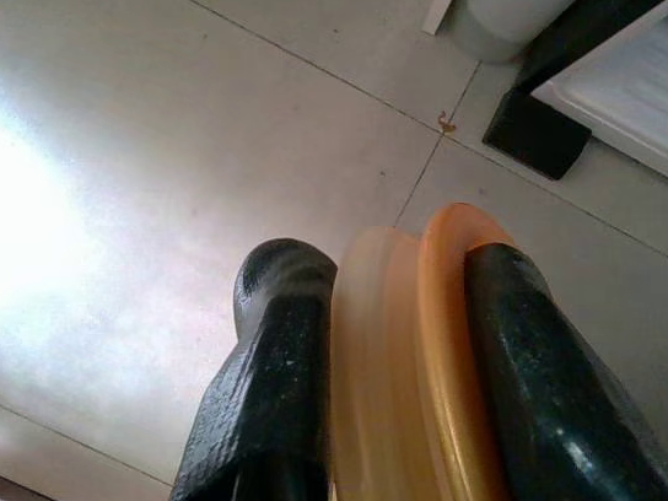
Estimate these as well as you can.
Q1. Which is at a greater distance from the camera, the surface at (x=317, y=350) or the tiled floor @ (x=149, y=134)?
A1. the tiled floor @ (x=149, y=134)

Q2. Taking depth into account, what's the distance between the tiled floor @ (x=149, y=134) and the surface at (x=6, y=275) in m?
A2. 0.288 metres

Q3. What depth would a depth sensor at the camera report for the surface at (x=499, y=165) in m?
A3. 0.674 metres

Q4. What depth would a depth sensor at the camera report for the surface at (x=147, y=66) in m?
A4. 0.710 metres

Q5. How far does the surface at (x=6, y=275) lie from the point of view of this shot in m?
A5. 0.730 metres

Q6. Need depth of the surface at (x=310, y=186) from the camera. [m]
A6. 0.683 metres

